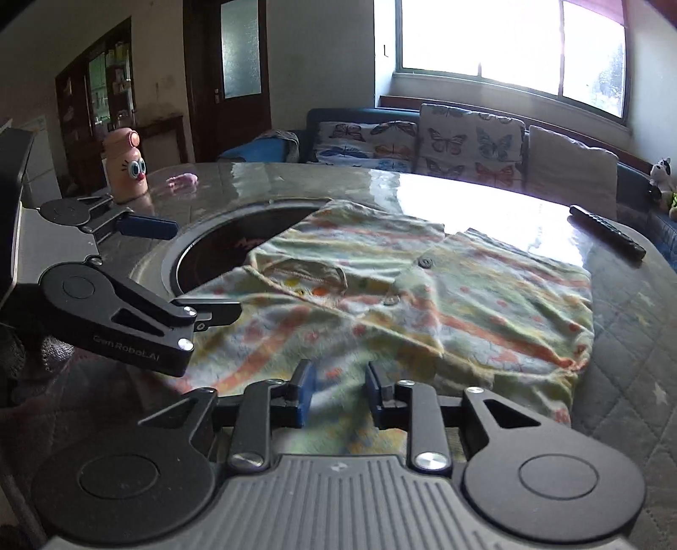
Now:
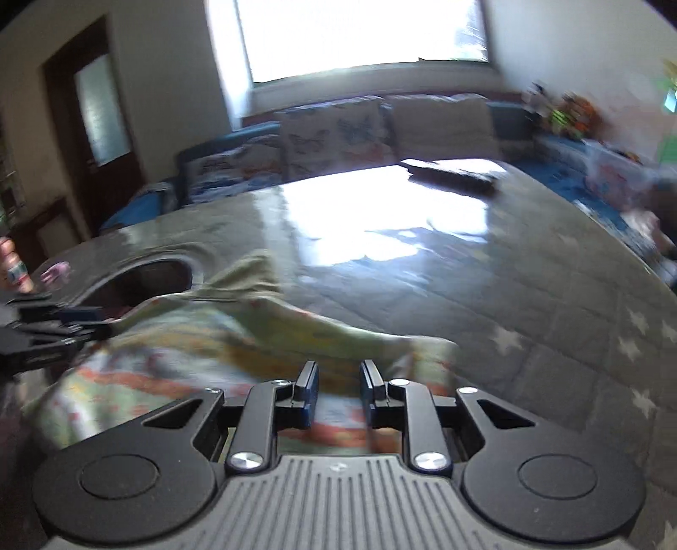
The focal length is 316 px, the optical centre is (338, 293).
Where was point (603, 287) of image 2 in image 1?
out of view
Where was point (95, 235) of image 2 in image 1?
[201, 161]
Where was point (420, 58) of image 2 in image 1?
[562, 94]
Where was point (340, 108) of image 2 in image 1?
[484, 120]
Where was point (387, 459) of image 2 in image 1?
on the gripper
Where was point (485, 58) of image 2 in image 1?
[620, 115]
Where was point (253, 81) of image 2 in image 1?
[401, 65]
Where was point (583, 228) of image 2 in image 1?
out of view
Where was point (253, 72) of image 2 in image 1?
[403, 56]
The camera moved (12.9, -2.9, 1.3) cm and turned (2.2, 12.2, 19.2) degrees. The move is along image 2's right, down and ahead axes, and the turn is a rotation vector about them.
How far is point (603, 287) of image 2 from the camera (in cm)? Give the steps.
Match in image 1: out of view, so can't triangulate
Depth ≈ 20.1 cm
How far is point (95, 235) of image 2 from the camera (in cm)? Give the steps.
Match in image 1: (201, 161)
Lens distortion: too large to triangulate
Depth ≈ 214.2 cm
